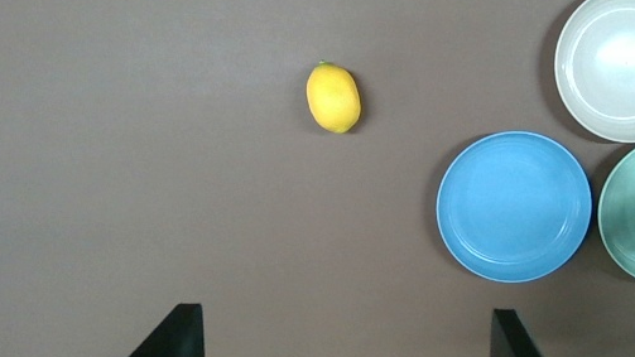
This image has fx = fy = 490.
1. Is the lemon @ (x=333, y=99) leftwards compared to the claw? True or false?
True.
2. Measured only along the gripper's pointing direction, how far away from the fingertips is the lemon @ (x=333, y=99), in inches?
16.7 in from the fingertips.
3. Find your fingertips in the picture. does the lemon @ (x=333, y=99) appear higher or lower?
In the picture, the lemon @ (x=333, y=99) appears higher than the fingertips.
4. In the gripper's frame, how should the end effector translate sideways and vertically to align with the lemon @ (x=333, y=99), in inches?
Shift 1.7 in left and 3.3 in up.
